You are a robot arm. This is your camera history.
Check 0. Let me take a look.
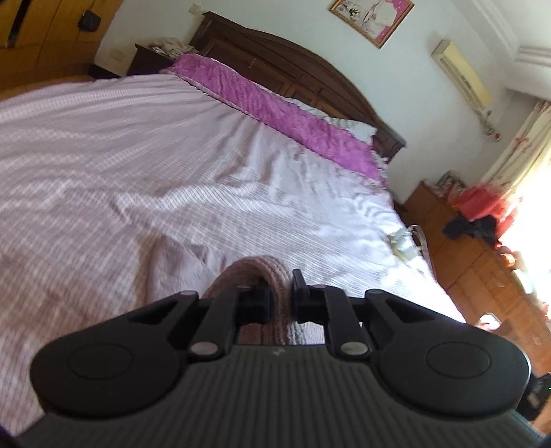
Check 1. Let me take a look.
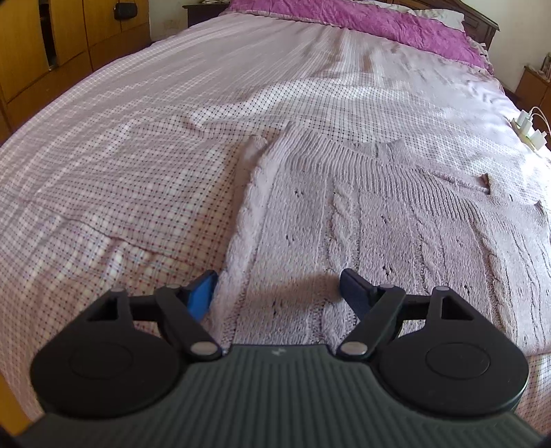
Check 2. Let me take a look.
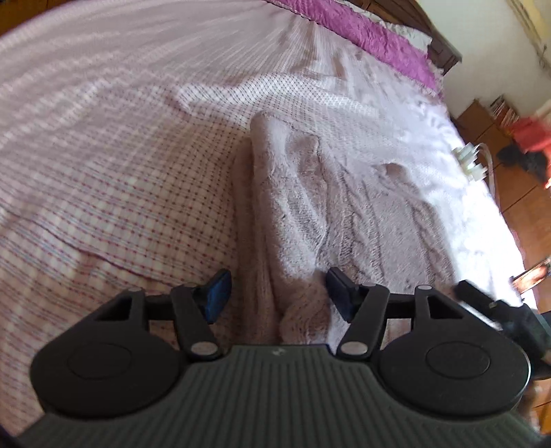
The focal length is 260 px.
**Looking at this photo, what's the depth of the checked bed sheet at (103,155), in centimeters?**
16

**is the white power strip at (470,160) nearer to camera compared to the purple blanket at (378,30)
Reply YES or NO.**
YES

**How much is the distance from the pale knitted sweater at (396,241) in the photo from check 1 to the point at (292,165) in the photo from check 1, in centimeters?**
12

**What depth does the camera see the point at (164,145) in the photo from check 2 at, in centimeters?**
19

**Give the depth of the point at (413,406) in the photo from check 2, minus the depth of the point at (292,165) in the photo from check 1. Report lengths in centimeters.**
-20

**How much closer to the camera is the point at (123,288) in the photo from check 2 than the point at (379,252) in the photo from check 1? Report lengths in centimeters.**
7

